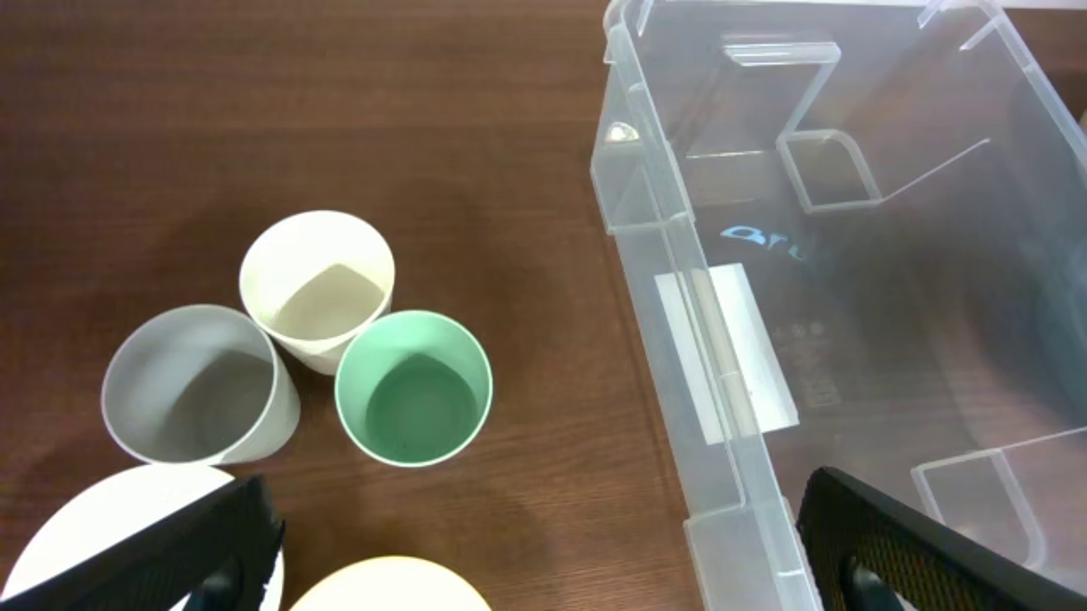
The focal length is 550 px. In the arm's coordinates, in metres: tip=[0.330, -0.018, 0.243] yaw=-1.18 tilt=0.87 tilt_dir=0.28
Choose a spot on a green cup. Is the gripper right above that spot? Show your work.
Green cup: at (413, 374)
Spot straight below the gripper: (487, 532)
Error right in the image ≈ -0.051 m
Error up in the image ≈ 0.091 m
Image right, in the arm's axes = (cos(yaw), sin(yaw)) = (cos(-1.18), sin(-1.18)) = (0.381, -0.925)
Image up, in the arm's axes = (-sin(yaw), cos(yaw)) = (0.925, 0.381)
Move = error right × image right + error up × image up = -0.051 × (0.381, -0.925) + 0.091 × (0.925, 0.381) = (0.065, 0.082) m
New position = tip + move = (0.330, -0.018) + (0.065, 0.082) = (0.395, 0.064) m
Distance to move = √(0.065² + 0.082²) = 0.105 m
Lined up (within 0.02 m)? 0.105 ≥ 0.02, so no
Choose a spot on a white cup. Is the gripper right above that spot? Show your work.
White cup: at (318, 270)
Spot straight below the gripper: (487, 532)
Error right in the image ≈ -0.111 m
Error up in the image ≈ 0.147 m
Image right, in the arm's axes = (cos(yaw), sin(yaw)) = (cos(-1.18), sin(-1.18)) = (0.381, -0.925)
Image up, in the arm's axes = (-sin(yaw), cos(yaw)) = (0.925, 0.381)
Move = error right × image right + error up × image up = -0.111 × (0.381, -0.925) + 0.147 × (0.925, 0.381) = (0.094, 0.159) m
New position = tip + move = (0.330, -0.018) + (0.094, 0.159) = (0.424, 0.141) m
Distance to move = √(0.094² + 0.159²) = 0.185 m
Lined up (within 0.02 m)? 0.185 ≥ 0.02, so no
